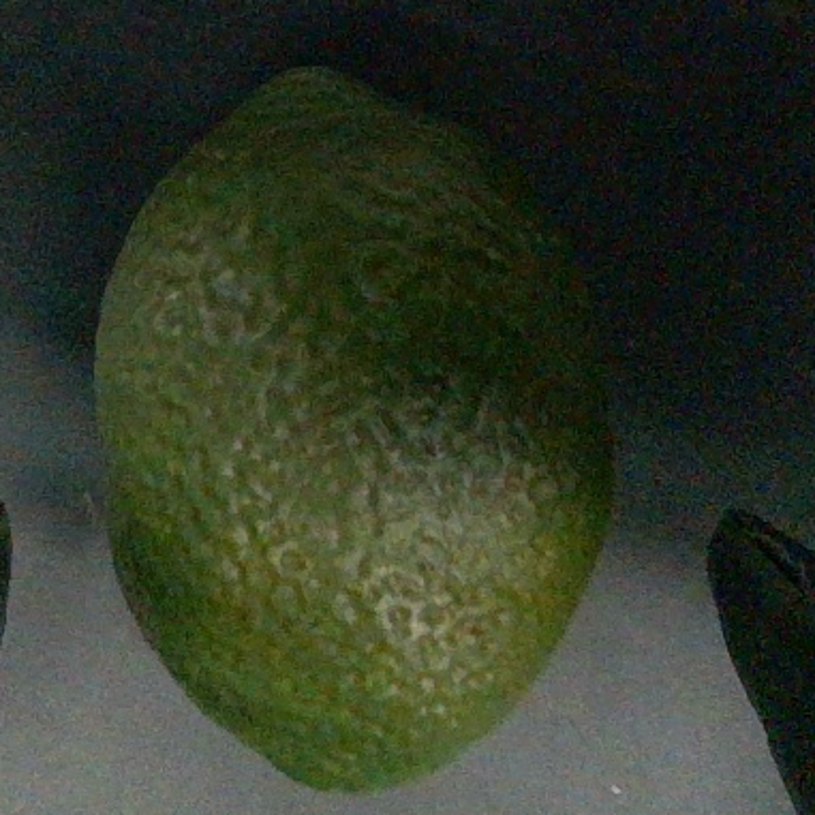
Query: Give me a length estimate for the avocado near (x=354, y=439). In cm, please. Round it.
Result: 8 cm
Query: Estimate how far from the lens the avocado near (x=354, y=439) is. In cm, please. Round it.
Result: 8 cm
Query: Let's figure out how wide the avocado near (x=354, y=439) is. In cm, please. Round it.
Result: 5 cm
